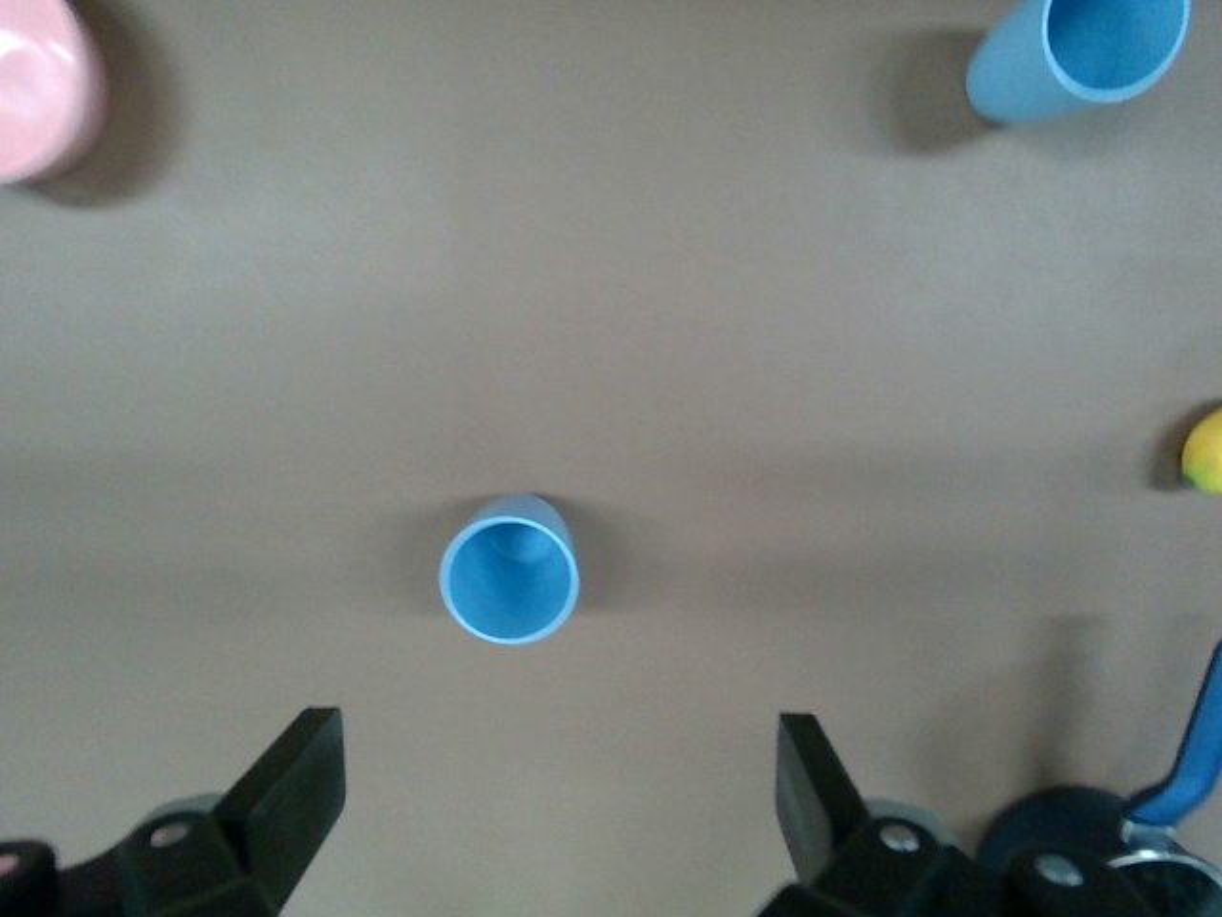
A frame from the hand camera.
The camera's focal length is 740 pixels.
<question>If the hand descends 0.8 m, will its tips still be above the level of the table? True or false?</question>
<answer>false</answer>
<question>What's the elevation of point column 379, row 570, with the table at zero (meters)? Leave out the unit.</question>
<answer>0.000</answer>
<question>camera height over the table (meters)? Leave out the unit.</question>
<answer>0.510</answer>
